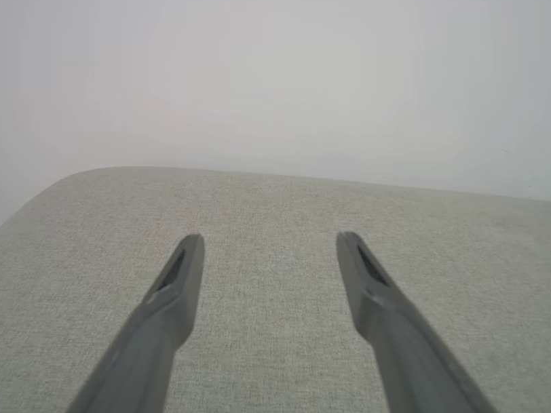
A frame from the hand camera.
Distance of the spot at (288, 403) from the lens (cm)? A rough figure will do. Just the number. 21
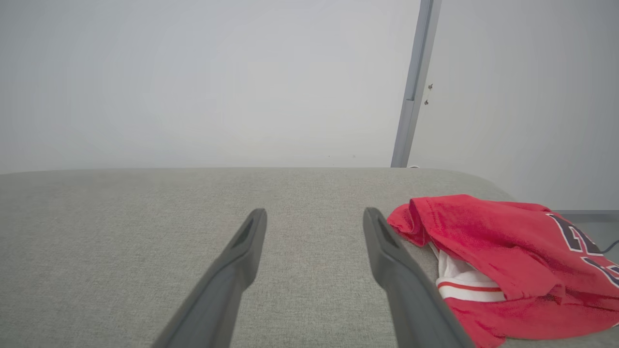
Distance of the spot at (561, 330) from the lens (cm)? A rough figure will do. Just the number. 18
